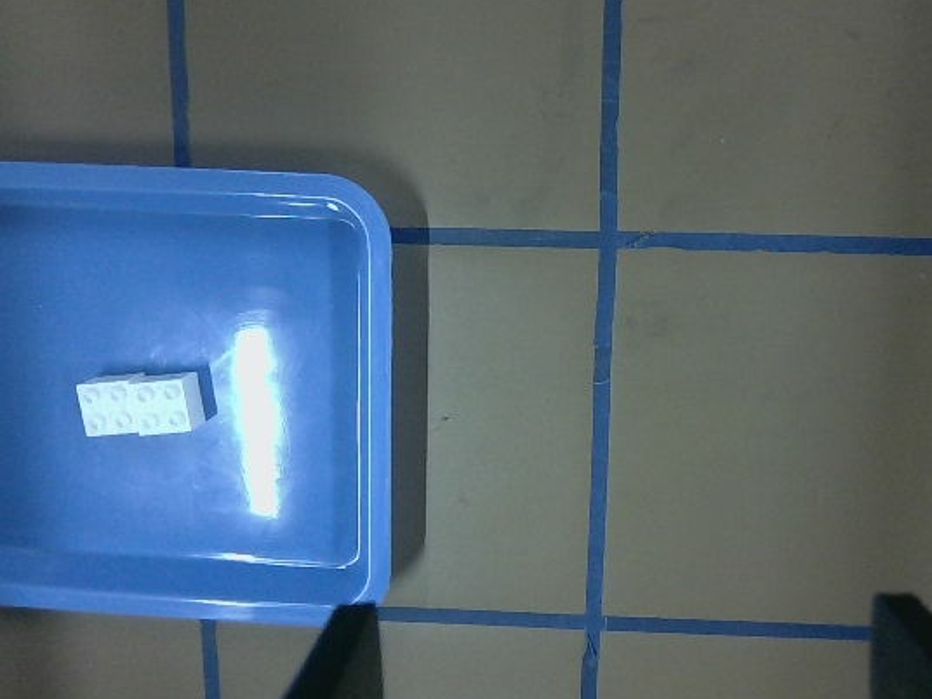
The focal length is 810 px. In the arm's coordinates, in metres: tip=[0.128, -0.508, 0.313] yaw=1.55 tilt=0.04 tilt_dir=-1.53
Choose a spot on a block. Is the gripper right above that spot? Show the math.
Block: at (101, 395)
Where the gripper would land: (603, 361)
Offset right in the picture ≈ -0.292 m
Offset up in the picture ≈ -0.011 m
Picture right, in the arm's axes = (cos(yaw), sin(yaw)) = (cos(1.55), sin(1.55)) = (0.021, 1.000)
Picture up, in the arm's axes = (-sin(yaw), cos(yaw)) = (-1.000, 0.021)
Move = offset right * picture right + offset up * picture up = -0.292 * (0.021, 1.000) + (-0.011) * (-1.000, 0.021) = (0.005, -0.292) m
Goal = tip + move = (0.128, -0.508) + (0.005, -0.292) = (0.133, -0.800) m
Length of the move = sqrt(0.005^2 + (-0.292)^2) = 0.292 m
Lined up (within 0.02 m)? 0.292 >= 0.02, so no
